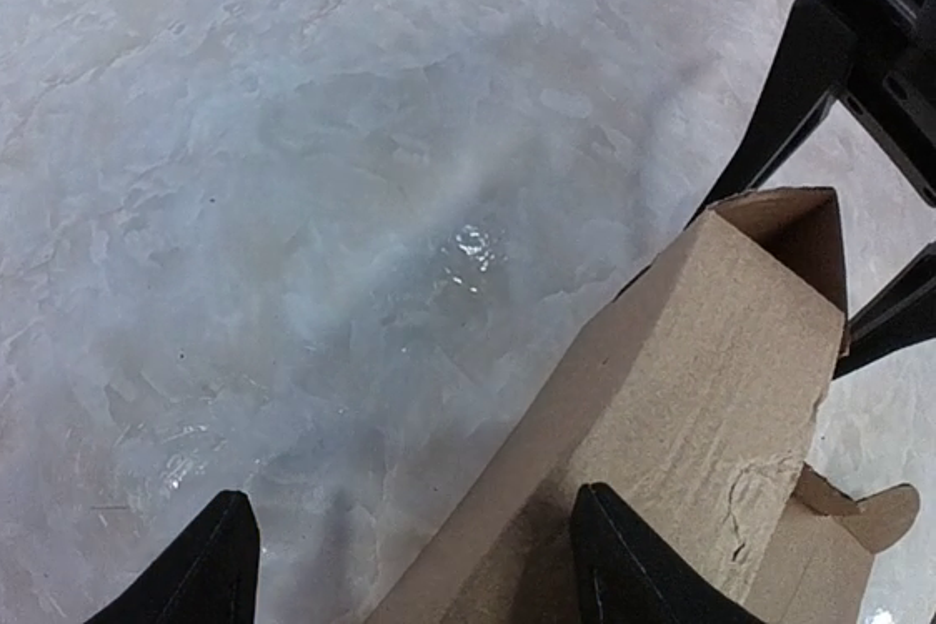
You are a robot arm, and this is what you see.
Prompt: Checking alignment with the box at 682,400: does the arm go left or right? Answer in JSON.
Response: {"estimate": "right"}

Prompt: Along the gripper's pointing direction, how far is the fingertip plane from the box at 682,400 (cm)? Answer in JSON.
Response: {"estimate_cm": 1.7}

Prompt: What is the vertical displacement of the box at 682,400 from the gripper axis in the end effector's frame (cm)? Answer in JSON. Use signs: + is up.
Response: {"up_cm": 0.9}

